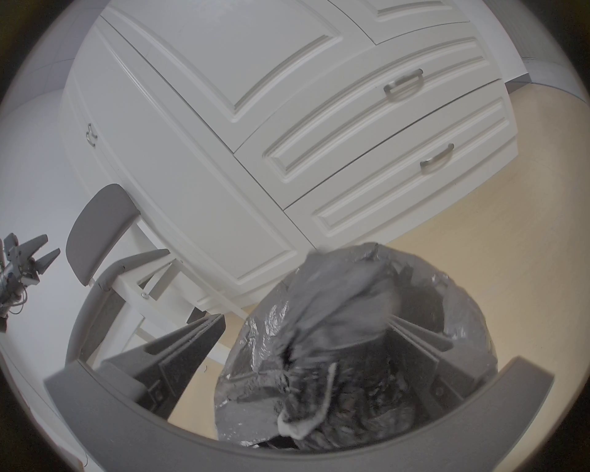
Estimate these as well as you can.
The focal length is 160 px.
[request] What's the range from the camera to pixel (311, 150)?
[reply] Its depth is about 316 mm.
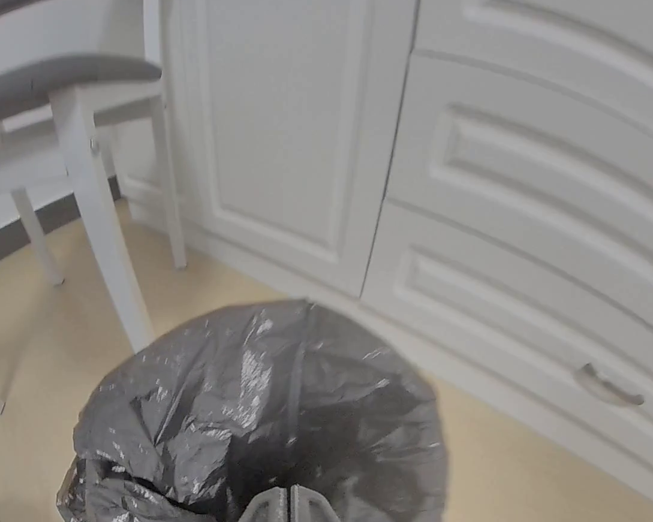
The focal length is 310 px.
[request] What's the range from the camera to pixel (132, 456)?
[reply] Its depth is about 129 mm.
